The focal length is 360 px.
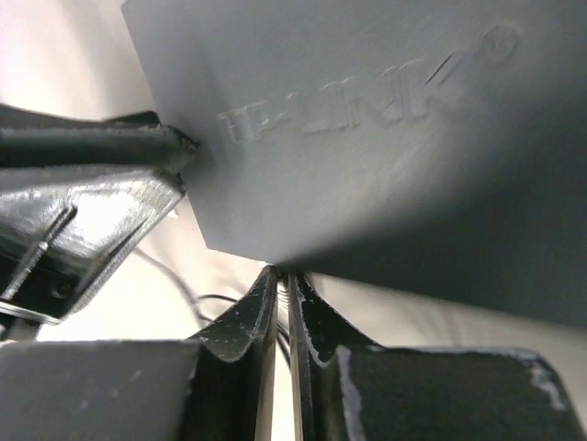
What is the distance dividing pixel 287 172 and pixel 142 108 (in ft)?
0.44

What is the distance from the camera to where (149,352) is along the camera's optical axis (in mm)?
33

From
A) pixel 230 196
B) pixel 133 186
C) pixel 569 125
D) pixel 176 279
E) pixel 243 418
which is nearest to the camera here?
pixel 243 418

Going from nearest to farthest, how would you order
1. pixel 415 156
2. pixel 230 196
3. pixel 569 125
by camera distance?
pixel 569 125, pixel 415 156, pixel 230 196

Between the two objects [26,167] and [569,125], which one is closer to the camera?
[569,125]

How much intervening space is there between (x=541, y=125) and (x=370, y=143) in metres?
0.04

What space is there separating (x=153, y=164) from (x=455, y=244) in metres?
0.11

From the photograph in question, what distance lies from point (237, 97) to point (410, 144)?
0.193 feet

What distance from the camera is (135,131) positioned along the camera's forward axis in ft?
0.43

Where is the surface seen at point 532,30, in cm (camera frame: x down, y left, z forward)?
(-3.7, -4.6, 6.9)

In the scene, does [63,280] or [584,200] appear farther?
[63,280]

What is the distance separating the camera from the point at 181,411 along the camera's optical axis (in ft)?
0.10

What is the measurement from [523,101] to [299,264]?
0.09 metres

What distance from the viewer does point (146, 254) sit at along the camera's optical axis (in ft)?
1.01

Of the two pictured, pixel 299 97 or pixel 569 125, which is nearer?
pixel 569 125

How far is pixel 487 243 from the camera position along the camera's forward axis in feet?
0.31

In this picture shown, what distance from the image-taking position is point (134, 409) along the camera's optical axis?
30mm

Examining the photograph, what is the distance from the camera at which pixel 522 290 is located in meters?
0.09

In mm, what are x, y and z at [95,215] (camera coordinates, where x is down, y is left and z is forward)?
(-2, 68, 123)

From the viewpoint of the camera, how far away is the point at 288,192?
12.3 centimetres

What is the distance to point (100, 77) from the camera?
23.1 cm

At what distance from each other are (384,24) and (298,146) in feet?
0.14

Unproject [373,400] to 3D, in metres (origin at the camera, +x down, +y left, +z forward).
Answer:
(0.015, -0.007, 0.030)
